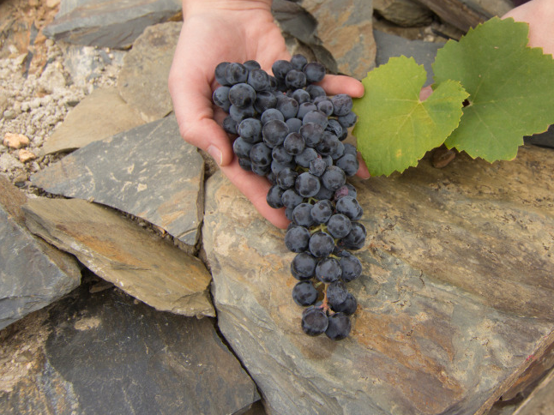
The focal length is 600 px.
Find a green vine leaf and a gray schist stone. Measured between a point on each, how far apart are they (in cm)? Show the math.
Green vine leaf: at (504, 88), depth ≈ 40.4 cm
Gray schist stone: at (123, 255), depth ≈ 40.6 cm
Gap across the image ≈ 28.1 cm
Depth gap = 40.6 − 40.4 = 0.2 cm
Total distance = √(gap across the image² + depth gap²) = √(28.1² + 0.2²) = 28.1 cm
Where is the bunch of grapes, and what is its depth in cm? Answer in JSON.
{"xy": [303, 177], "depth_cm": 35.7}
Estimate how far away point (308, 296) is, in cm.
35.7
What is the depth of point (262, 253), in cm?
40.9
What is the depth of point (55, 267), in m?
0.383
